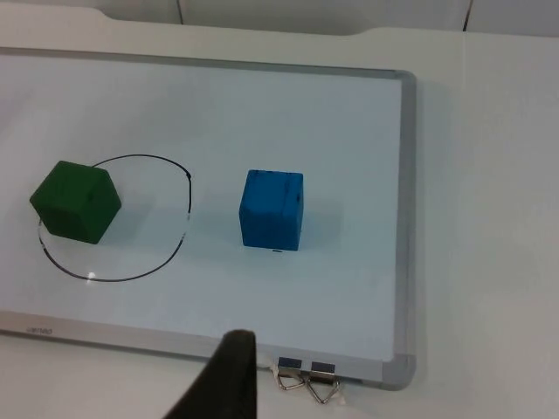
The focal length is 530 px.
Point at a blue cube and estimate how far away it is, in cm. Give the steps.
Location: (271, 211)
Endpoints: (268, 248), (274, 172)
Apparent size = √((274 - 268)² + (248 - 172)²) = 76 px
Real size ≈ 6.7 cm
Depth = focal length × real size / apparent size = 530 × 6.7 / 76 = 46.7 cm
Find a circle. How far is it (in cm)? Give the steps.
Location: (142, 239)
Endpoints: (71, 275), (179, 164)
Apparent size = √((179 - 71)² + (275 - 164)²) = 155 px
Real size ≈ 15.5 cm
Depth = focal length × real size / apparent size = 530 × 15.5 / 155 = 53.0 cm
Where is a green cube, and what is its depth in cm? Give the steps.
Location: (76, 202)
Endpoints: (55, 234), (97, 168)
Apparent size = √((97 - 55)² + (234 - 168)²) = 78 px
Real size ≈ 7.1 cm
Depth = focal length × real size / apparent size = 530 × 7.1 / 78 = 48.2 cm
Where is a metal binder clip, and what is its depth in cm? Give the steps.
Location: (320, 373)
Endpoints: (307, 383), (339, 383)
Apparent size = 339 - 307 = 32 px
Real size ≈ 2.4 cm
Depth = focal length × real size / apparent size = 530 × 2.4 / 32 = 39.8 cm
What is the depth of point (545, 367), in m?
0.397
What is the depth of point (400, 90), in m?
0.615
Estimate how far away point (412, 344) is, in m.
0.409
